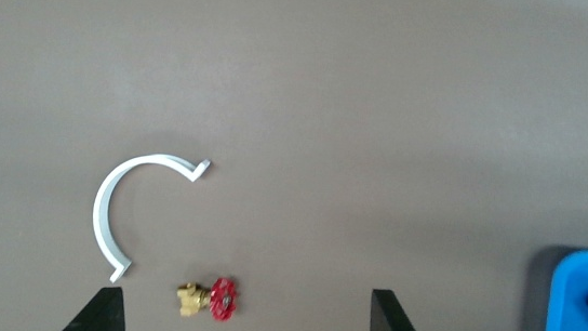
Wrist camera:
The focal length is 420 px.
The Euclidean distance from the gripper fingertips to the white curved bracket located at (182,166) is 37 cm.
